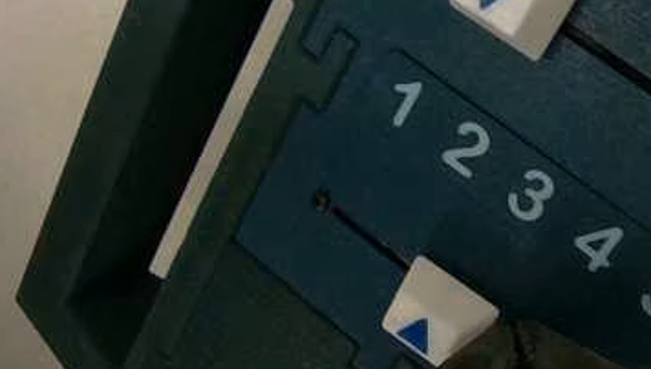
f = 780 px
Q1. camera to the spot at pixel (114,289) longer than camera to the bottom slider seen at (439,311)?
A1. Yes.

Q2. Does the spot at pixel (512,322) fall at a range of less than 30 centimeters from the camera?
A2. Yes.

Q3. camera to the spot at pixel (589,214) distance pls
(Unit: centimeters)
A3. Approximately 13.4 centimeters.

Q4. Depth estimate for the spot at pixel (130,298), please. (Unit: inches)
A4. Approximately 8.7 inches.

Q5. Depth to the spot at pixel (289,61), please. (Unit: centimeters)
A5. Approximately 16.2 centimeters.

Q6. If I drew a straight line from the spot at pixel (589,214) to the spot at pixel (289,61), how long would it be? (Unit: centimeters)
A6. Approximately 6.7 centimeters.

